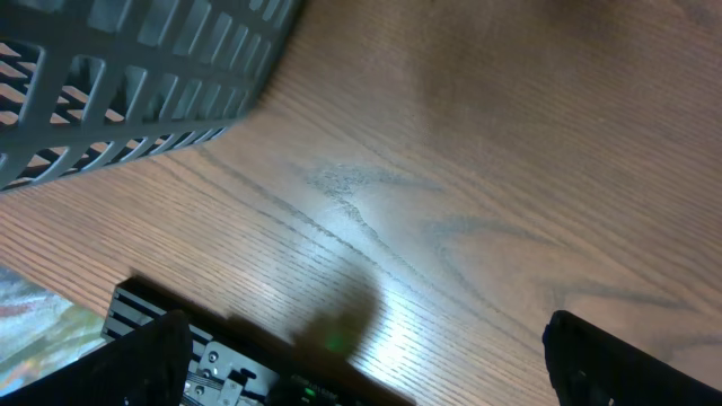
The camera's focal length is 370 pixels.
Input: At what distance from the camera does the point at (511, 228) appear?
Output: 29.8 cm
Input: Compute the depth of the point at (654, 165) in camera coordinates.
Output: 27.6 cm
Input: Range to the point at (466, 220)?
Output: 30.1 cm
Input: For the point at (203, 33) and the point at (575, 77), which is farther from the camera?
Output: the point at (575, 77)
